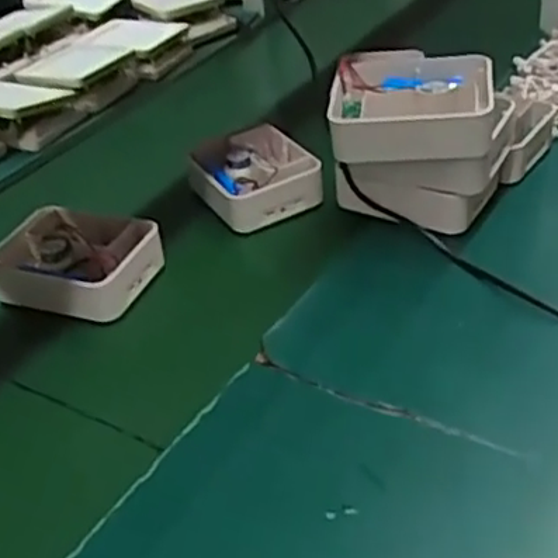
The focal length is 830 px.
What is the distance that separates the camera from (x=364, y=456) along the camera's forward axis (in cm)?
52.3

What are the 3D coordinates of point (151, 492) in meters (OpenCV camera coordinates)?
(-0.080, 0.134, 0.519)

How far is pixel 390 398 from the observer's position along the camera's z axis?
0.56 meters

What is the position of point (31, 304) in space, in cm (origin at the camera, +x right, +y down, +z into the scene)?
(-20.8, 2.1, 69.8)

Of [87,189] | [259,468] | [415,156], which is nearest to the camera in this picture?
[259,468]

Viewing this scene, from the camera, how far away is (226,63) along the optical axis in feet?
3.88

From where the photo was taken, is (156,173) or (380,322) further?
(156,173)

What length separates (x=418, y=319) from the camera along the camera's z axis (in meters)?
0.63

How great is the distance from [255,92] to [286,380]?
2.252 ft

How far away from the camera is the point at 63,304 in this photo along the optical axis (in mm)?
683

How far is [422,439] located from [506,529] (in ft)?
0.26

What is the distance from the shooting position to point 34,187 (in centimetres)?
93.4

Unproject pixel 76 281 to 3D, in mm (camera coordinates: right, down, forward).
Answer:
(-163, 2, 671)

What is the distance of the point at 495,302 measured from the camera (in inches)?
24.86

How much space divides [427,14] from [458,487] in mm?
986

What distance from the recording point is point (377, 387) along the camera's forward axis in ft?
1.88

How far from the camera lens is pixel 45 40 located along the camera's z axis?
1199 mm

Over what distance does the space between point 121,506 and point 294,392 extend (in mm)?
142

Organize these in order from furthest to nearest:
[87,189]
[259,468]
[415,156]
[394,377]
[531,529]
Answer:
[87,189] > [415,156] > [394,377] > [259,468] > [531,529]

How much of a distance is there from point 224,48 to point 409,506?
0.85 metres

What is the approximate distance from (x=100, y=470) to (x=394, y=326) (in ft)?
0.78

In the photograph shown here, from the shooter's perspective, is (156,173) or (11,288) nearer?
(11,288)

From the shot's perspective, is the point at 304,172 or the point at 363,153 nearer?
the point at 363,153
